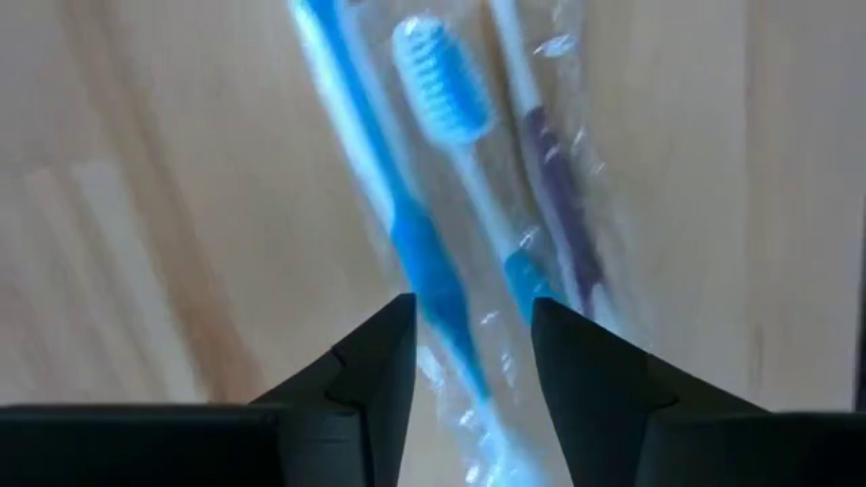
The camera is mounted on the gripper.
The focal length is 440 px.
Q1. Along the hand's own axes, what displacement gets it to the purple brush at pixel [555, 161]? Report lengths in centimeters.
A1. 2.3 cm to the right, then 3.7 cm up, then 2.4 cm forward

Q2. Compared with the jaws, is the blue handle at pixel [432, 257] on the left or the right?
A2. Left

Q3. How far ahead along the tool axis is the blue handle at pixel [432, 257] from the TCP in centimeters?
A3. 1.4 cm

